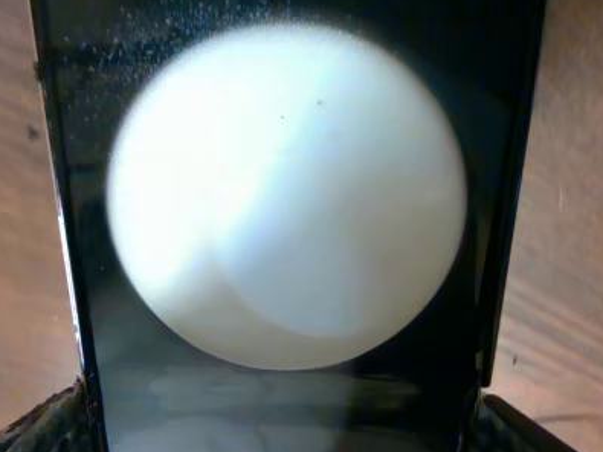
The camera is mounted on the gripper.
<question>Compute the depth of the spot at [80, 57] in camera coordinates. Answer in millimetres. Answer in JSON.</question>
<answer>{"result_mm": 68}</answer>
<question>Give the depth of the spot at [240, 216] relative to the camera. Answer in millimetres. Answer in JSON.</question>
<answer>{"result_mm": 74}</answer>
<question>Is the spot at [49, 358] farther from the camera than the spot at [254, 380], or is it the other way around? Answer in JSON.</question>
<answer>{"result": "spot at [49, 358]"}</answer>
